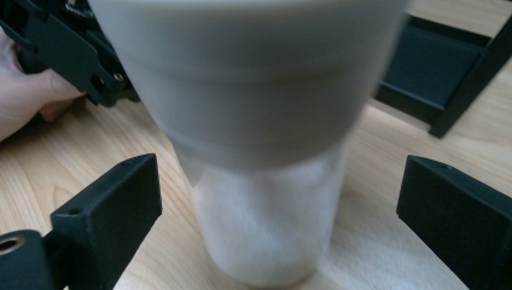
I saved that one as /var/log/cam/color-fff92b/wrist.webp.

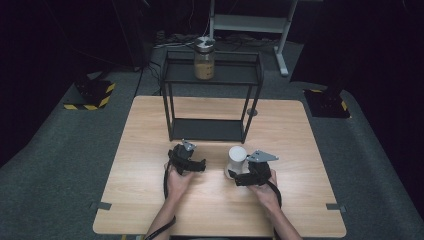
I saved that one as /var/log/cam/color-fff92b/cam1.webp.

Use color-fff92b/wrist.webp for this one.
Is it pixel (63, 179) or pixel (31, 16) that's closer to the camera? Pixel (31, 16)
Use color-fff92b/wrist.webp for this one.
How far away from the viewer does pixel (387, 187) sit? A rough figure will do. Around 0.14 meters
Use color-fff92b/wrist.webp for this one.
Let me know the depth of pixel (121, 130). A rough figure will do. Around 0.17 meters
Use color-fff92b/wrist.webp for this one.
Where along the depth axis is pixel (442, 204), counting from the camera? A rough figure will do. Around 0.07 meters
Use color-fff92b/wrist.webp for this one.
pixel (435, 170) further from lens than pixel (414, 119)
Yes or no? No
